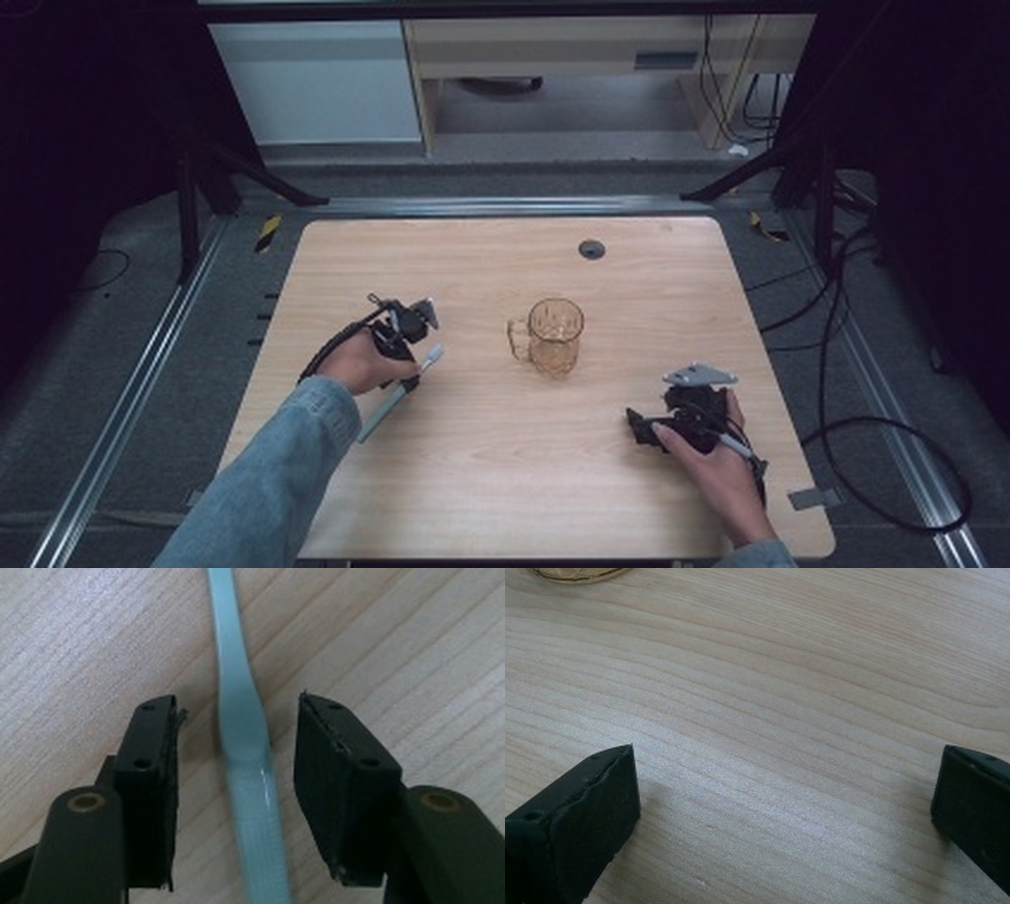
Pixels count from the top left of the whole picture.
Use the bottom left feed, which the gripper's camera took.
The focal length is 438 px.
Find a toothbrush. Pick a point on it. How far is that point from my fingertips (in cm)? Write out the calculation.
Where the fingertips would meet: at (230, 735), depth ≈ 11.4 cm
Toothbrush: at (240, 716), depth ≈ 11.1 cm
Ahead = object depth - fingertip depth = 11.1 - 11.4 = -0.3 cm
Right of the fingertips ≈ 0.2 cm
Down from the fingertips ≈ -0.5 cm
Distance = sqrt(ahead^2 + right^2 + down^2) = sqrt((-0.3)^2 + 0.2^2 + (-0.5)^2) = 0.6 cm
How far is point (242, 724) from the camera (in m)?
0.11
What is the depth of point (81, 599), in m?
0.11
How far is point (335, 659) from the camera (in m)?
0.11
